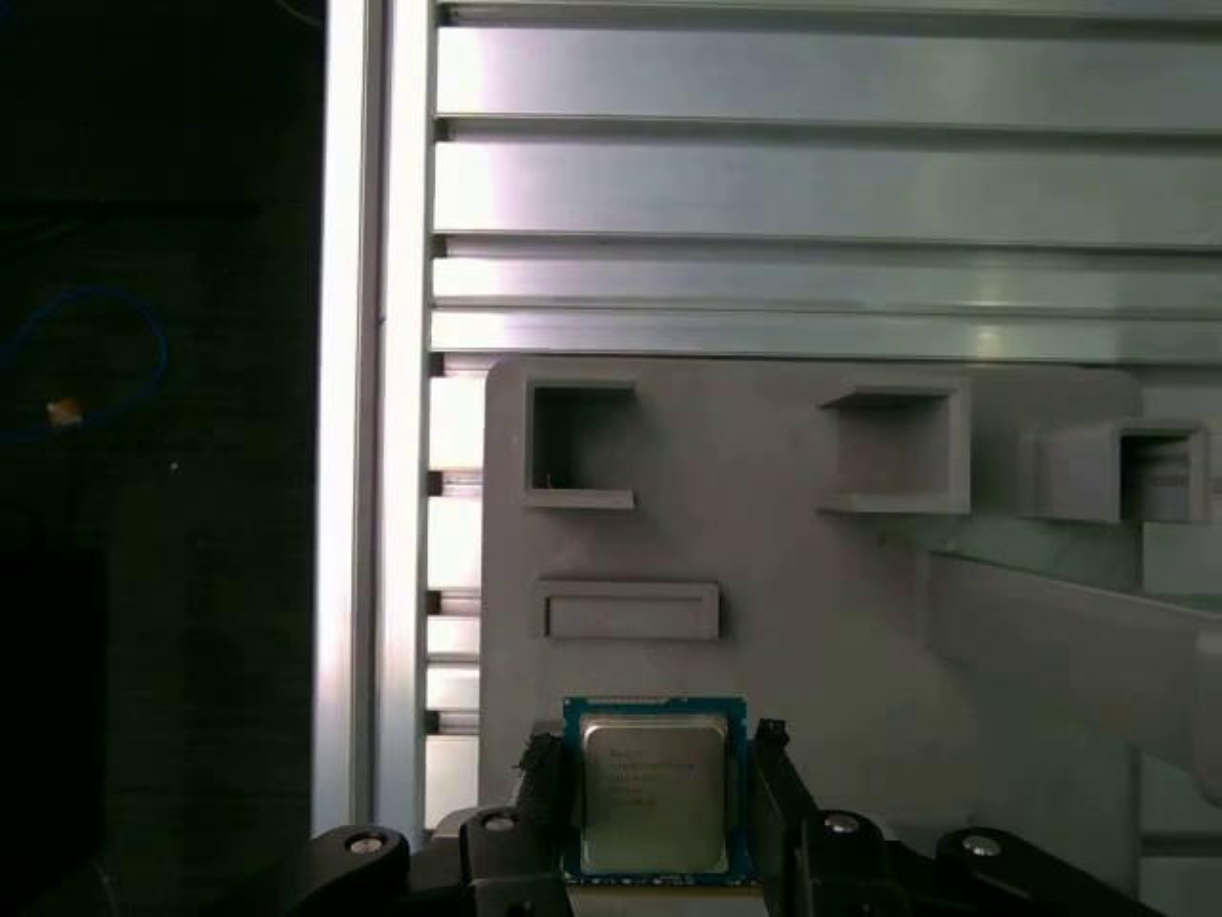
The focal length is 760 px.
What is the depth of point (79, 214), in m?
1.027
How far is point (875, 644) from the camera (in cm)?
24.7
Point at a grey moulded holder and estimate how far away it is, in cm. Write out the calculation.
Location: (902, 425)
Endpoints: (895, 373), (895, 512)
Size in pixels = 512 - 373 = 139 px
Real size ≈ 4.0 cm
Distance from the camera = focal length × real size / size in pixels = 760 × 4.0 / 139 = 21.9 cm
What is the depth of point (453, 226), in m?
0.256
